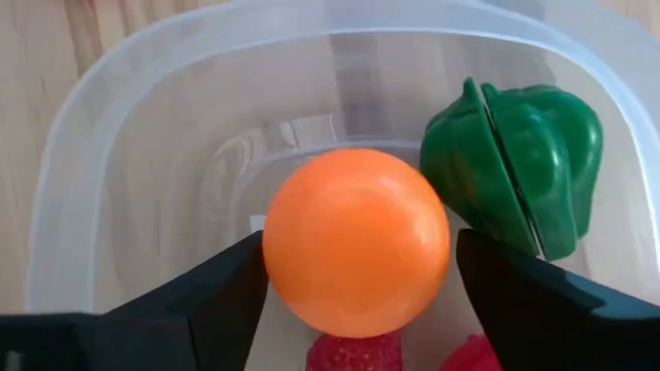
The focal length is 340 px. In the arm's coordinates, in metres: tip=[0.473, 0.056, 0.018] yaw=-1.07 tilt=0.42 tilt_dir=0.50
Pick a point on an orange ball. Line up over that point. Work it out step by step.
Orange ball: pixel (355, 242)
Spot straight below the gripper: (367, 245)
Offset right in the image ≈ -0.006 m
Offset up in the image ≈ 0.004 m
Image right, in the arm's axes = (cos(yaw), sin(yaw)) = (cos(-1.07), sin(-1.07)) = (0.480, -0.877)
Image up, in the arm's axes = (-sin(yaw), cos(yaw)) = (0.877, 0.480)
Move = offset right × image right + offset up × image up = -0.006 × (0.480, -0.877) + 0.004 × (0.877, 0.480) = (0.001, 0.007) m
Goal = tip + move = (0.473, 0.056) + (0.001, 0.007) = (0.474, 0.063) m
Length of the move = √(0.001² + 0.007²) = 0.007 m
Already lined up (within 0.02 m)? 0.007 < 0.02, so yes
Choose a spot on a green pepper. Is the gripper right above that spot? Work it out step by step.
Green pepper: pixel (526, 169)
Spot straight below the gripper: (367, 245)
Offset right in the image ≈ 0.037 m
Offset up in the image ≈ 0.021 m
Image right, in the arm's axes = (cos(yaw), sin(yaw)) = (cos(-1.07), sin(-1.07)) = (0.480, -0.877)
Image up, in the arm's axes = (-sin(yaw), cos(yaw)) = (0.877, 0.480)
Move = offset right × image right + offset up × image up = 0.037 × (0.480, -0.877) + 0.021 × (0.877, 0.480) = (0.036, -0.022) m
Goal = tip + move = (0.473, 0.056) + (0.036, -0.022) = (0.509, 0.034) m
Length of the move = √(0.036² + (-0.022)²) = 0.042 m
Lined up (within 0.02 m)? 0.042 ≥ 0.02, so no
